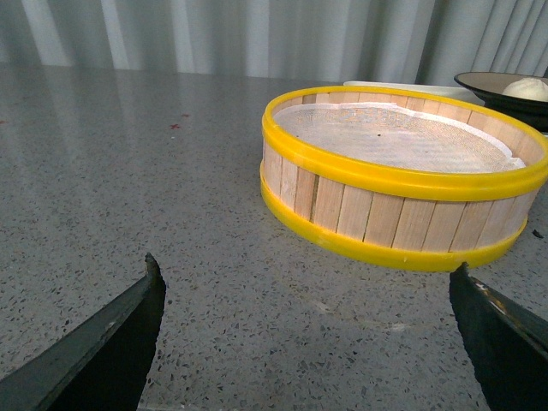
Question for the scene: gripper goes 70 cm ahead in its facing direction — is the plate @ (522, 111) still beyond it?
No.
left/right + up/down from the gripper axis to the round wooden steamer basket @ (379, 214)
Move 5.5 cm right and 3.5 cm down.
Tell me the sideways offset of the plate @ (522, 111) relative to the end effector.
27.3 cm right.
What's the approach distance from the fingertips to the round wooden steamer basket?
It's 9.8 cm.
